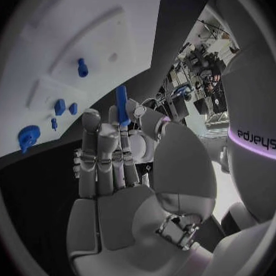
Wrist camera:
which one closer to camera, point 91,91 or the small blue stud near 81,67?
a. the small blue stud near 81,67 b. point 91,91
a
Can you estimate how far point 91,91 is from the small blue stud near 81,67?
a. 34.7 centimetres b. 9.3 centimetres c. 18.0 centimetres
b
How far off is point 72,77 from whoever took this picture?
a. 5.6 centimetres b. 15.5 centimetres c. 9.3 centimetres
c
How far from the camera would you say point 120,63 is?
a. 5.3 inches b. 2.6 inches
a
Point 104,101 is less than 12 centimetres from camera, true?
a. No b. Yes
a
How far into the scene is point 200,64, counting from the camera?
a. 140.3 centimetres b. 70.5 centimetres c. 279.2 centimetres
a
